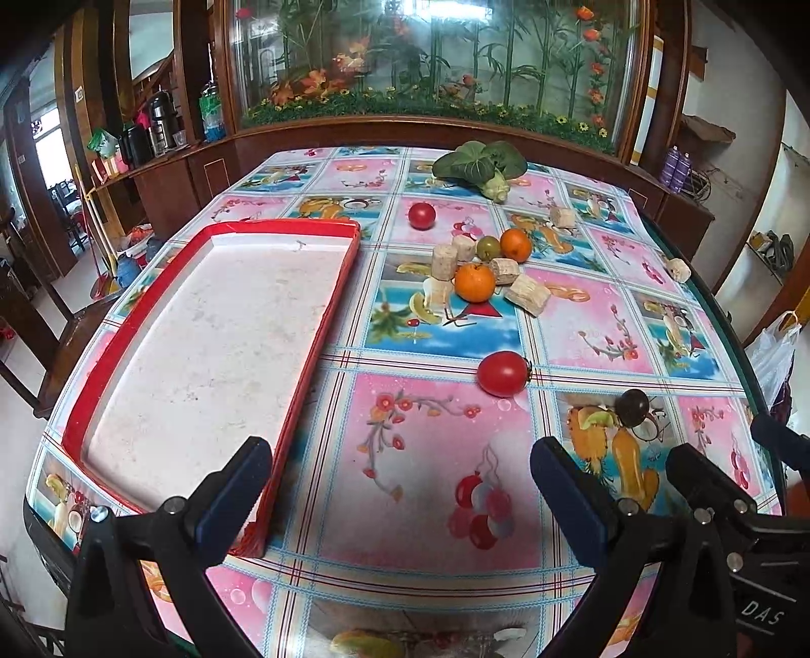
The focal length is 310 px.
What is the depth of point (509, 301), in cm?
26.1
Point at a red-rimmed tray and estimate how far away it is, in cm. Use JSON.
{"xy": [212, 359], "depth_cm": 21.0}
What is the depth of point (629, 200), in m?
0.446
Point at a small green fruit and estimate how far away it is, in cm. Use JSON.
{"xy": [487, 247], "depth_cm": 28.4}
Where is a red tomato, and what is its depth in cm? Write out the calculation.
Position in the image: (504, 373)
Edges: (492, 394), (514, 351)
Span in the image = √((514 - 492)² + (394 - 351)²) = 48 px
True span ≈ 3.1 cm
Depth = focal length × true span / span in the image = 310 × 3.1 / 48 = 20.0 cm
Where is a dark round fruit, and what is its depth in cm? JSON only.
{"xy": [631, 405], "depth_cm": 17.6}
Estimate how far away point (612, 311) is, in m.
0.263
